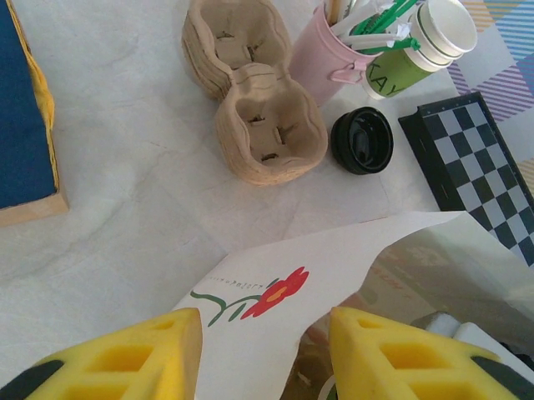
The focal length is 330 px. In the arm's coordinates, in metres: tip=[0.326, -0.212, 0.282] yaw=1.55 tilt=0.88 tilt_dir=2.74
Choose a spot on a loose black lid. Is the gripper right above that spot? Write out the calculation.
Loose black lid: pixel (362, 140)
Spot straight below the gripper: (153, 320)
Offset right in the picture ≈ 0.250 m
Offset up in the picture ≈ 0.235 m
Picture right, in the arm's axes = (cos(yaw), sin(yaw)) = (cos(1.55), sin(1.55)) = (0.021, 1.000)
Picture up, in the arm's axes = (-sin(yaw), cos(yaw)) = (-1.000, 0.021)
Move = offset right × picture right + offset up × picture up = 0.250 × (0.021, 1.000) + 0.235 × (-1.000, 0.021) = (-0.230, 0.255) m
New position = tip + move = (0.326, -0.212) + (-0.230, 0.255) = (0.096, 0.043) m
Length of the move = √((-0.230)² + 0.255²) = 0.343 m
Lined up (within 0.02 m)? 0.343 ≥ 0.02, so no
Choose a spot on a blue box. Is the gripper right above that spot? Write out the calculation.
Blue box: pixel (25, 125)
Spot straight below the gripper: (153, 320)
Offset right in the picture ≈ -0.130 m
Offset up in the picture ≈ 0.162 m
Picture right, in the arm's axes = (cos(yaw), sin(yaw)) = (cos(1.55), sin(1.55)) = (0.021, 1.000)
Picture up, in the arm's axes = (-sin(yaw), cos(yaw)) = (-1.000, 0.021)
Move = offset right × picture right + offset up × picture up = -0.130 × (0.021, 1.000) + 0.162 × (-1.000, 0.021) = (-0.165, -0.127) m
New position = tip + move = (0.326, -0.212) + (-0.165, -0.127) = (0.161, -0.339) m
Length of the move = √((-0.165)² + (-0.127)²) = 0.208 m
Lined up (within 0.02 m)? 0.208 ≥ 0.02, so no
